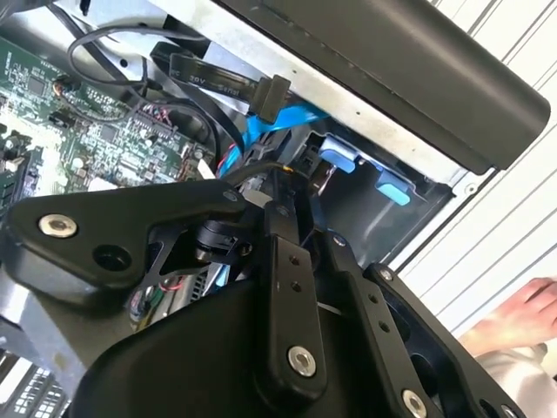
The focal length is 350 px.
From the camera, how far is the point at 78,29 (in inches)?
9.86

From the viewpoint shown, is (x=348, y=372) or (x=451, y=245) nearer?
(x=348, y=372)

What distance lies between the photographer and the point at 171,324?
0.069 meters

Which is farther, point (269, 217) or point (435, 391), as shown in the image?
point (269, 217)

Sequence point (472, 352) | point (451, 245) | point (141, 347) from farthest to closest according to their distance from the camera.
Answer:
point (472, 352)
point (451, 245)
point (141, 347)

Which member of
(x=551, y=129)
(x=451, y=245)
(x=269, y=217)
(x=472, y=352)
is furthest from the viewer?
(x=472, y=352)

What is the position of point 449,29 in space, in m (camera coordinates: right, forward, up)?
(0.062, 0.122, 0.064)

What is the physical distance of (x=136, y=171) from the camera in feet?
0.982

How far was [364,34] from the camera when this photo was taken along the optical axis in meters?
0.116

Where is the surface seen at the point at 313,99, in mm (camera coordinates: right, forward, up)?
(13, 126, 39)

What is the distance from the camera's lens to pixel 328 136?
14.8 centimetres

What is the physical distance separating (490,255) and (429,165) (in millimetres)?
296

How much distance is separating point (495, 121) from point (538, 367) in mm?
717

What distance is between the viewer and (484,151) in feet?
0.447

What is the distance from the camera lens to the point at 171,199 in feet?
0.313

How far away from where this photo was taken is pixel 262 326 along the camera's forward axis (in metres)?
0.074

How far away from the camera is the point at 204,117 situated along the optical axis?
10.98 inches

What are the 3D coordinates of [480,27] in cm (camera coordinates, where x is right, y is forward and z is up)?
(15.4, 25.8, 13.6)

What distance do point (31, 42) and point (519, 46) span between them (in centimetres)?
37.4

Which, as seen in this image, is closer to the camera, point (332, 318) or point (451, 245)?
point (332, 318)

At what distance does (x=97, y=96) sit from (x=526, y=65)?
13.44 inches

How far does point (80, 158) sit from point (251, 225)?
0.244m

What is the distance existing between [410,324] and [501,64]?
0.342 ft
